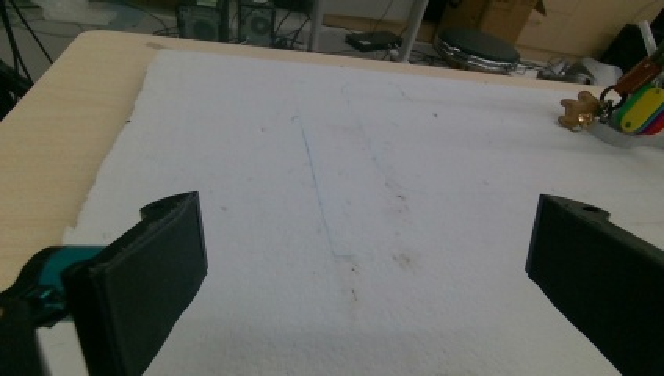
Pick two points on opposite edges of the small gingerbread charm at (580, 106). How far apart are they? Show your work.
Real span ≈ 5.0 cm
Endpoints: (562, 125), (592, 95)
Apparent span = √((592 - 562)² + (125 - 95)²) = 42 px
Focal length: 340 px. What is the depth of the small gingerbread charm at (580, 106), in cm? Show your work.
Distance = focal length × real span / apparent span = 340 × 5.0 / 42 = 40.5 cm
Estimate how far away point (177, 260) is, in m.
0.077
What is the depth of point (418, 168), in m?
0.277
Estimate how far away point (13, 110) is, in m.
0.267
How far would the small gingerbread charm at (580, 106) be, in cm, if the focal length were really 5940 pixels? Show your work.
Distance = focal length × real span / apparent span = 5940 × 5.0 / 42 = 707.1 cm
